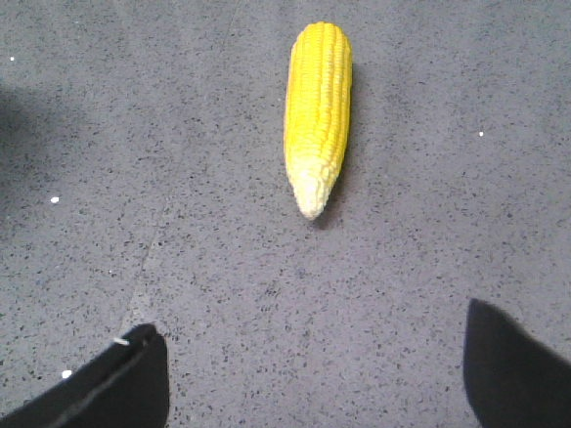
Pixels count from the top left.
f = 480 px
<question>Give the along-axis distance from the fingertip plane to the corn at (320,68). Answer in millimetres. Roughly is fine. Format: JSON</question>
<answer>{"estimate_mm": 274}</answer>
